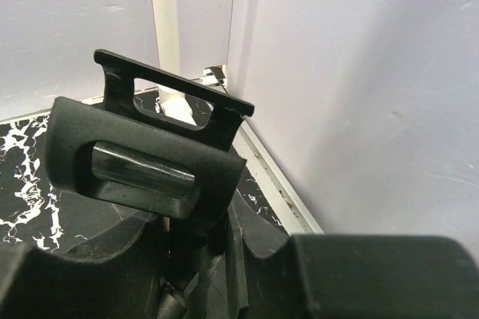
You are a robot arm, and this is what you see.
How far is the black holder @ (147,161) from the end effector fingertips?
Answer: 77 mm
